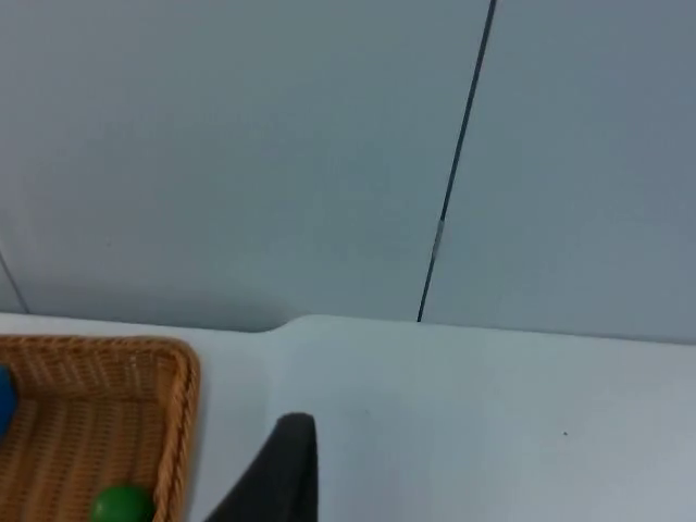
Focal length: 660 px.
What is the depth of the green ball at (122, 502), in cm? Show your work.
True size: about 4.2 cm
Endpoints: (94, 502), (153, 502)
Size in pixels = 153 - 94 = 59 px
Depth = focal length * true size / size in pixels = 660 * 4.2 / 59 = 47.0 cm
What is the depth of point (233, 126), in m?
0.492
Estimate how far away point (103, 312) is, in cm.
69.1
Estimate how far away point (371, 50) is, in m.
0.432
